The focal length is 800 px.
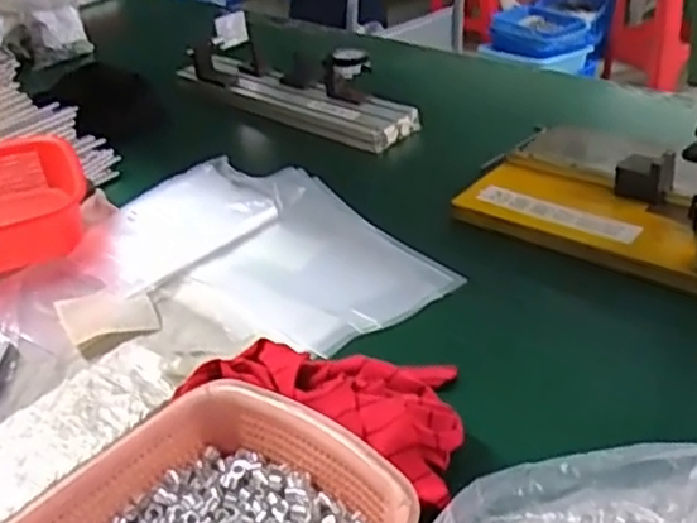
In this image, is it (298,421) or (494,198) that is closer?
(298,421)

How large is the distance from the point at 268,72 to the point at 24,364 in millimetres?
667

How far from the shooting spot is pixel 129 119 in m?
1.218

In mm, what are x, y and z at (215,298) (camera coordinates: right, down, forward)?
(-142, 40, 857)

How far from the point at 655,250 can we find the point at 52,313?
0.622m

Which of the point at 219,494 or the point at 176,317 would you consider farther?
the point at 176,317

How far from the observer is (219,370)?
0.659 m

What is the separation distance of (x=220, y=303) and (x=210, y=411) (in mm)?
267

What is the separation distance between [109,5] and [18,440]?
1.495 meters

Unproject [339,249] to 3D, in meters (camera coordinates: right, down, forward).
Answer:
(-0.011, -0.014, 0.911)

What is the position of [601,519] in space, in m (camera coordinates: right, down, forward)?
(0.168, 0.171, 0.520)

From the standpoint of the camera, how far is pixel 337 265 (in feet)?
2.919

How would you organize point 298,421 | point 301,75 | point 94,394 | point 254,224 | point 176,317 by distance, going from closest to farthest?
point 298,421 → point 94,394 → point 176,317 → point 254,224 → point 301,75

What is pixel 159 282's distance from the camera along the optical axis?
872mm

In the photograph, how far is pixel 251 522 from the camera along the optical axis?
0.561m

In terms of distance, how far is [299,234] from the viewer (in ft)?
3.062

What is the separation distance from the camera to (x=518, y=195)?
90.3cm

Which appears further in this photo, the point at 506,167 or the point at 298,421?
the point at 506,167

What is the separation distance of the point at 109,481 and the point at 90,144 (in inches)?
27.79

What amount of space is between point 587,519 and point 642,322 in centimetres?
34.4

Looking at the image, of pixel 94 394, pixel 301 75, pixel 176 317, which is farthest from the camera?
pixel 301 75

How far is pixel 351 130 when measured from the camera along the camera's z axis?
1.119m

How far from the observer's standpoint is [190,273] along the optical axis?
2.907ft
